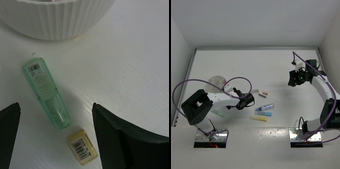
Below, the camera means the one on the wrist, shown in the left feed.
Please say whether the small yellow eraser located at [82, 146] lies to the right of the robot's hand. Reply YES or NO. YES
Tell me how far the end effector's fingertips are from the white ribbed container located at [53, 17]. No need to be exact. 3 in
